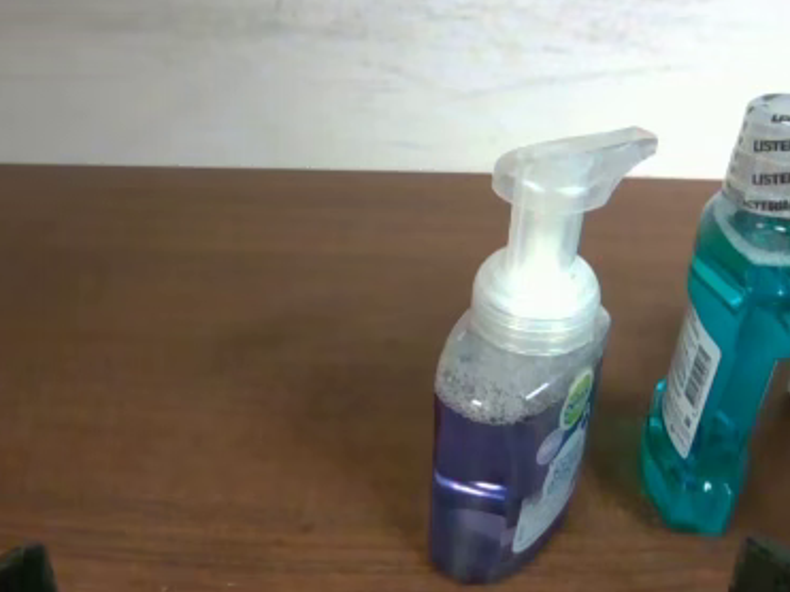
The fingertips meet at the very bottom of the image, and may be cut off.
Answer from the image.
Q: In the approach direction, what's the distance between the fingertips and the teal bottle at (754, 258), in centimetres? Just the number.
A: 15.0
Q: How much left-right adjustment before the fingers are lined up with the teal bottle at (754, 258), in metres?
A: right by 0.120
